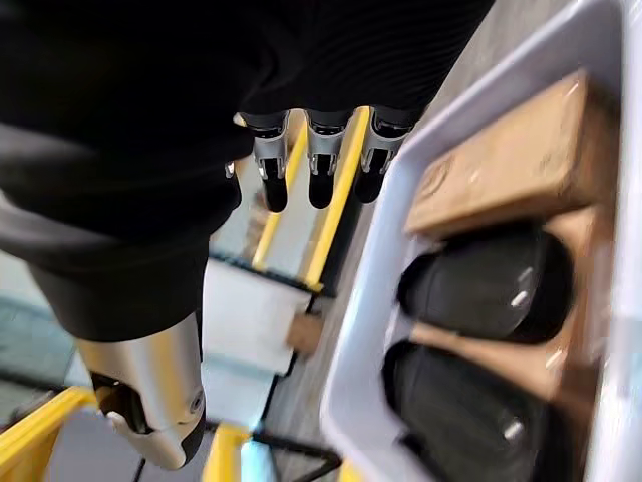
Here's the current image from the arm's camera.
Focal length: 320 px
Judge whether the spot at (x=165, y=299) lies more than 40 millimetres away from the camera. Yes.
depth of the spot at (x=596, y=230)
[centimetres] 27.6
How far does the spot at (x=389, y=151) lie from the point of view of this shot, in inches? 5.8
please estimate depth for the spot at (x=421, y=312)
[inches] 16.7
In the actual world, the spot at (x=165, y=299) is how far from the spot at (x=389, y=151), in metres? 0.122
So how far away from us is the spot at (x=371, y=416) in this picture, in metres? 0.452
